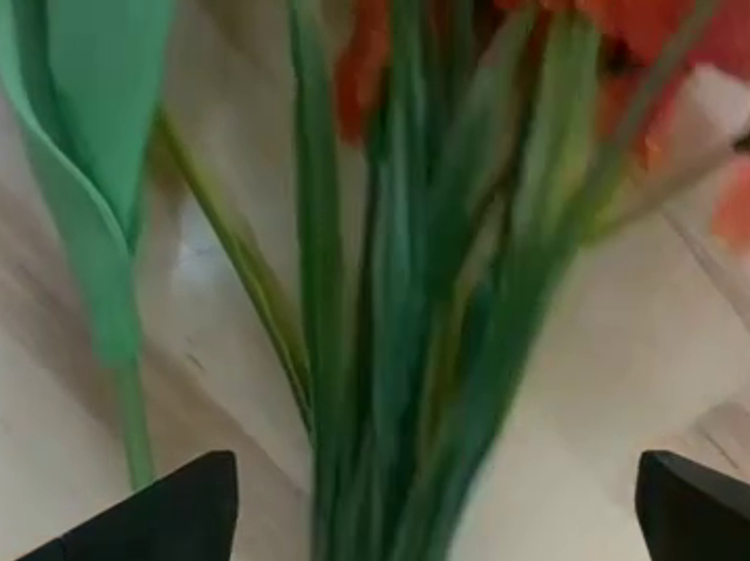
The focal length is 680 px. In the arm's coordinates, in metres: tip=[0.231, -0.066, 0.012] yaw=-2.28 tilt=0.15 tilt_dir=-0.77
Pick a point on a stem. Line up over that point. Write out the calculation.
Stem: pixel (130, 369)
Spot straight below the gripper: (453, 477)
Gap right in the picture ≈ -0.057 m
Gap up in the picture ≈ 0.014 m
Picture right, in the arm's axes = (cos(yaw), sin(yaw)) = (cos(-2.28), sin(-2.28)) = (-0.651, -0.759)
Picture up, in the arm's axes = (-sin(yaw), cos(yaw)) = (0.759, -0.651)
Move = gap right * picture right + gap up * picture up = -0.057 * (-0.651, -0.759) + 0.014 * (0.759, -0.651) = (0.048, 0.034) m
New position = tip + move = (0.231, -0.066) + (0.048, 0.034) = (0.279, -0.032) m
Distance to move = sqrt(0.048^2 + 0.034^2) = 0.059 m
Lined up to begin with (within 0.02 m)? 0.059 >= 0.02, so no
